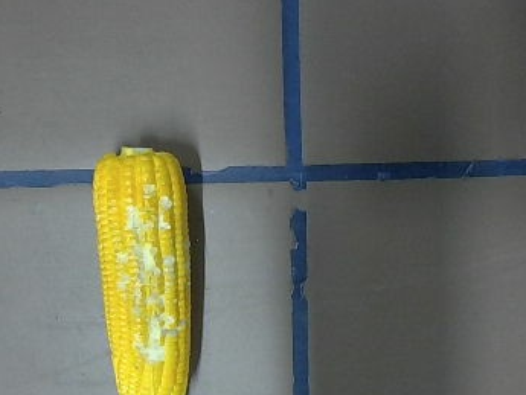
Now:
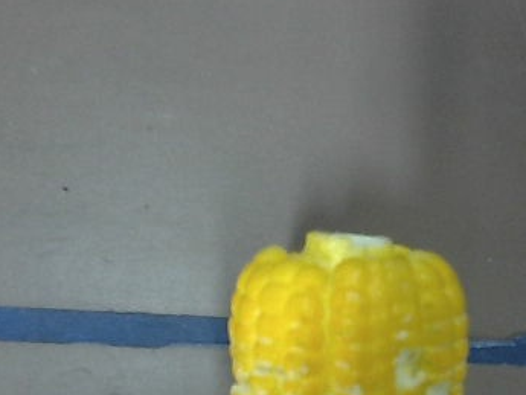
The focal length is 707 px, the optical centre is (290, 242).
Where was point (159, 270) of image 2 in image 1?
[48, 148]
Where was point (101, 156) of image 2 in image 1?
[14, 94]
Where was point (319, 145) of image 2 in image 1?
[118, 82]
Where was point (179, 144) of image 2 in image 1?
[51, 86]
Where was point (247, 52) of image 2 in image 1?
[79, 39]
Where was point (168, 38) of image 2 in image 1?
[40, 35]
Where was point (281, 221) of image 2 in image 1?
[104, 120]
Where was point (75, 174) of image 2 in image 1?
[3, 104]
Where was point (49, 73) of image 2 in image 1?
out of view
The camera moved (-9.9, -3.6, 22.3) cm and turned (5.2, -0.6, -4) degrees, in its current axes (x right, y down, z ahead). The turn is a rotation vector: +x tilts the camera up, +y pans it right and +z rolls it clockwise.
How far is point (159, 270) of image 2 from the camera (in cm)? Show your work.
In image 1: (48, 148)
Lens distortion: small
Without the rotation = (48, 148) rotated by (-5.2, 0.6, 4) degrees = (63, 197)
Shift in x = 63 - 159 = -96 px
Pixels from centre = 63 - 290 = -227 px
Depth = (focal length · move right - pixels from centre · move ahead) / shift = (707 · (-9.9) - (-227) · 22.3) / (-96) = (-6999.3 - (-5062.1)) / (-96) = -1937.2 / (-96) = 20.2 cm
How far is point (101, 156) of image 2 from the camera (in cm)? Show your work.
In image 1: (14, 94)
Lens distortion: small
Without the rotation = (14, 94) rotated by (-5.2, 0.6, 4) degrees = (35, 142)
Shift in x = 35 - 101 = -66 px
Pixels from centre = 35 - 290 = -255 px
Depth = (focal length · move right - pixels from centre · move ahead) / shift = (707 · (-9.9) - (-255) · 22.3) / (-66) = (-6999.3 - (-5686.5)) / (-66) = -1312.8 / (-66) = 19.9 cm
